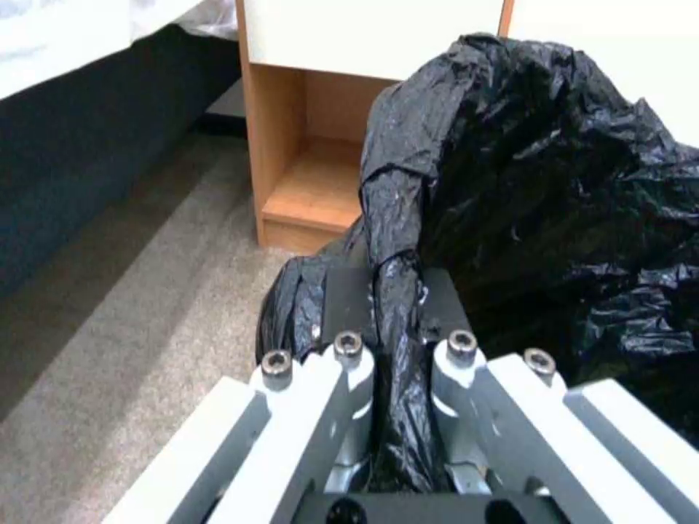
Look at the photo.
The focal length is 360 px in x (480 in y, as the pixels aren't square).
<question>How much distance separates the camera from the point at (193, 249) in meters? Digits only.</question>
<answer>0.721</answer>
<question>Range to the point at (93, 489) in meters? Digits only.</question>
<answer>0.427</answer>
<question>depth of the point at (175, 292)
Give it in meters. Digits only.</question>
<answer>0.642</answer>
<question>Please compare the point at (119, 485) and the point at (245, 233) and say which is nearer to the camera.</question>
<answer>point at (119, 485)</answer>
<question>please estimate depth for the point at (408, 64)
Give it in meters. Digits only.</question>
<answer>0.511</answer>
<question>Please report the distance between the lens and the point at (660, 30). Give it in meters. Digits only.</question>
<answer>0.462</answer>
